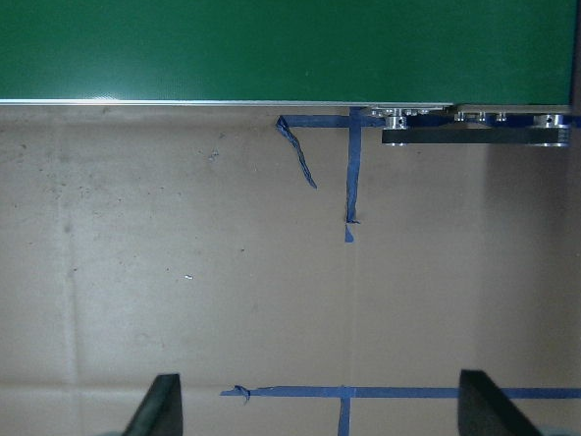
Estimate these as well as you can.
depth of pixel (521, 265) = 0.400 m
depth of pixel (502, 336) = 0.410 m
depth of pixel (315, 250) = 0.397 m
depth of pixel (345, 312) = 0.406 m
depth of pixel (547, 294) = 0.404 m
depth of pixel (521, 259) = 0.400 m
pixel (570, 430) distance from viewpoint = 0.424 m
